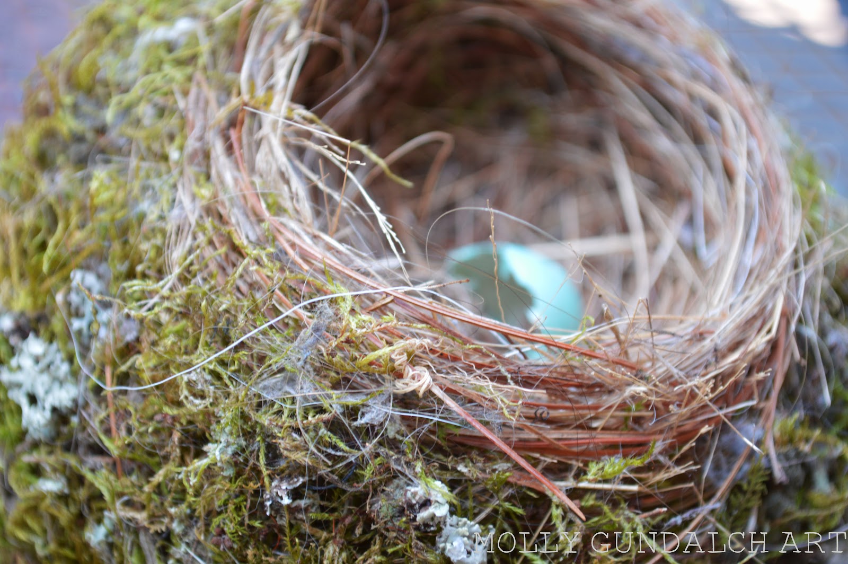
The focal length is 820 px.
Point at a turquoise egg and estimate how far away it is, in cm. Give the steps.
Position in the image: (520, 287)
Edges: (449, 253), (583, 316)
Size in pixels = √((583 - 449)² + (316 - 253)²) = 148 px
Actual size ≈ 2.1 cm
Depth = focal length · actual size / size in pixels = 820 · 2.1 / 148 = 11.6 cm
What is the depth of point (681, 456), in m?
0.089
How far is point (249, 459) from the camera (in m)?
0.081
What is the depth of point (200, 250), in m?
0.088
